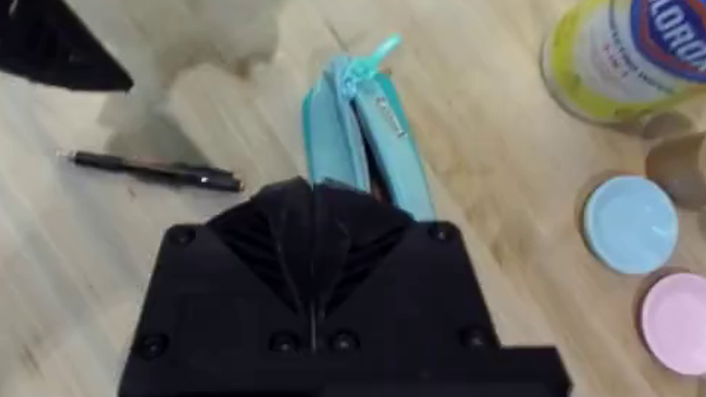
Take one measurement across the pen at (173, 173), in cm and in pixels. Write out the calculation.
Physical size ≈ 13.2 cm
Edge pixels: (70, 160), (242, 182)
Size in pixels = √((242 − 70)² + (182 − 160)²) = 173 px
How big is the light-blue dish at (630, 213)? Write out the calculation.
Physical size ≈ 7.9 cm
Edge pixels: (630, 177), (630, 274)
Size in pixels = 274 − 177 = 97 px
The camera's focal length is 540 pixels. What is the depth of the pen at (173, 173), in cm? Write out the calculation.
Depth = focal length × physical size ÷ size in pixels = 540 × 13.2 ÷ 173 = 41.2 cm
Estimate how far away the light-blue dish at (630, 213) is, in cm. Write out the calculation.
Depth = focal length × physical size ÷ size in pixels = 540 × 7.9 ÷ 97 = 44.0 cm
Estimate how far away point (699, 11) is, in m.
0.304
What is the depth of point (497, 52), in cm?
46.6
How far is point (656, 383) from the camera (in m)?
0.434
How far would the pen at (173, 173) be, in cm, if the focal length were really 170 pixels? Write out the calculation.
Depth = focal length × physical size ÷ size in pixels = 170 × 13.2 ÷ 173 = 13.0 cm
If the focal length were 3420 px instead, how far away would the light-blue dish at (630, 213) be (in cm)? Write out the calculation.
Depth = focal length × physical size ÷ size in pixels = 3420 × 7.9 ÷ 97 = 278.5 cm
